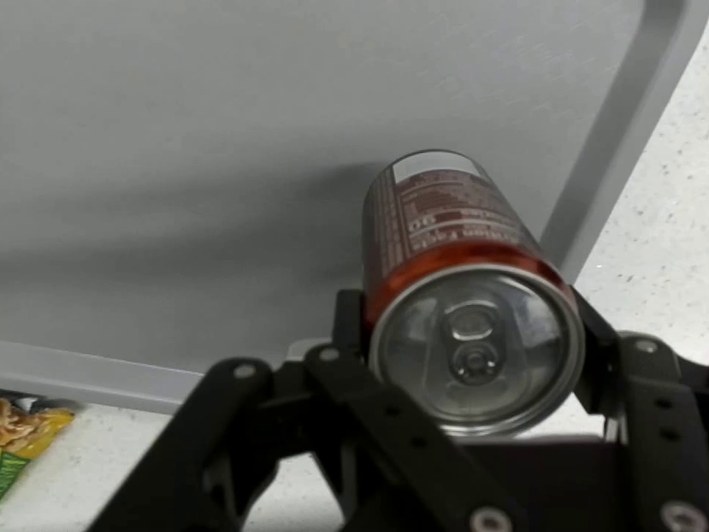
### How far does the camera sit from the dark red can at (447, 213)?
6.1 inches

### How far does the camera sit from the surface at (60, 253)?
10.7 inches

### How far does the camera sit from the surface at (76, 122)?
9.5 inches

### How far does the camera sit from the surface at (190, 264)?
11.0 inches

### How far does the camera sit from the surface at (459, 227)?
5.8 inches

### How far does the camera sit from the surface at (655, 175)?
10.5 inches

